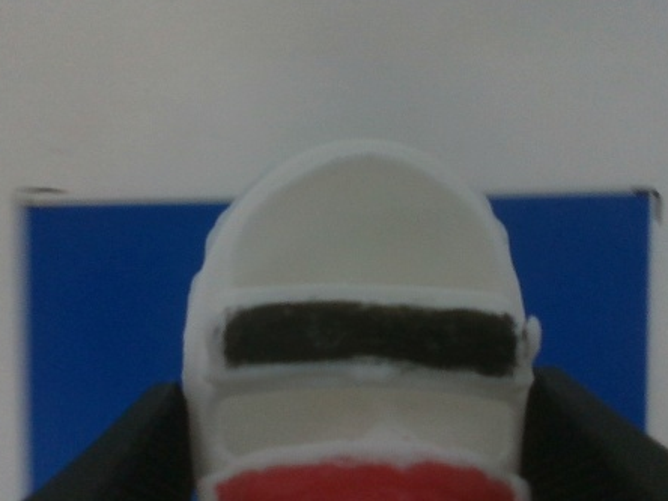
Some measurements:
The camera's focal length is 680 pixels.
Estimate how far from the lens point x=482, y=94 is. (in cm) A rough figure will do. 23 centimeters
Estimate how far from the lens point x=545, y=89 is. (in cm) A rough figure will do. 23 centimeters
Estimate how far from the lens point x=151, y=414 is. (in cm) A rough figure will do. 10 centimeters
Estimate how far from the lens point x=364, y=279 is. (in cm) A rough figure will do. 9 centimeters
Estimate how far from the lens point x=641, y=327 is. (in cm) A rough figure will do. 23 centimeters
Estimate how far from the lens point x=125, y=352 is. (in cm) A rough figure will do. 22 centimeters
